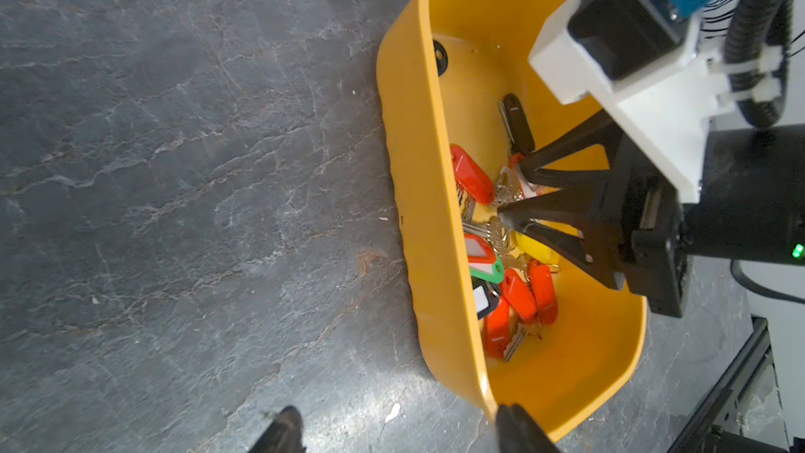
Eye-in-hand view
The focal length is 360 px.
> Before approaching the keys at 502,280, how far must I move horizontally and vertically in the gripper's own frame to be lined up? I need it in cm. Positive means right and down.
[7.1, 6.4]
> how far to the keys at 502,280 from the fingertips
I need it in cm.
17.3
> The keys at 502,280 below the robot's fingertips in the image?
no
